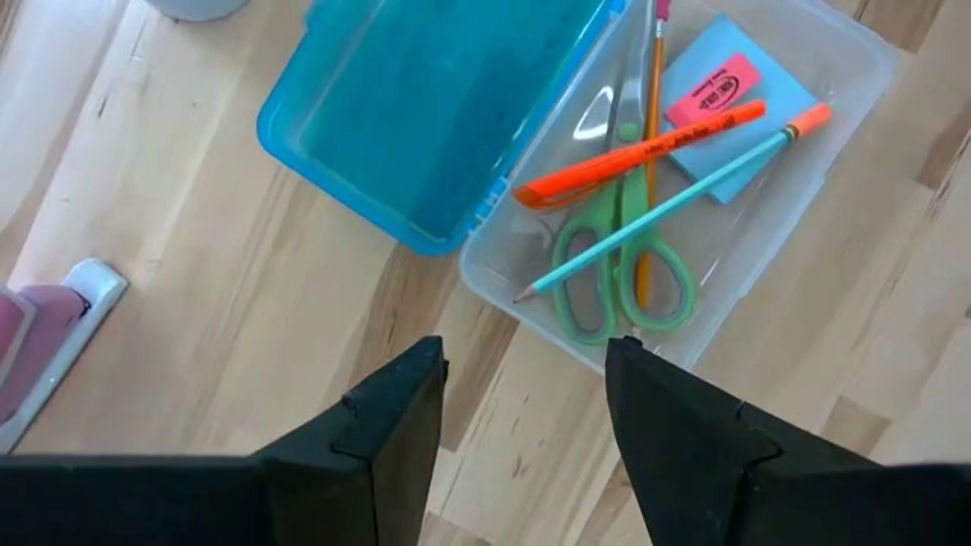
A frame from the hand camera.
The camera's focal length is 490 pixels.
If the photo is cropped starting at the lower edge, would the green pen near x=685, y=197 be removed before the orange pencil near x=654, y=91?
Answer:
Yes.
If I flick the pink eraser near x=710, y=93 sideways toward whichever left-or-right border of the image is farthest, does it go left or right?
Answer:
Left.
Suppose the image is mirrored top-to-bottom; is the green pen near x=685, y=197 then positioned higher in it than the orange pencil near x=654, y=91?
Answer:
Yes.
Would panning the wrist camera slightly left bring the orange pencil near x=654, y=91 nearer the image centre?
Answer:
No.
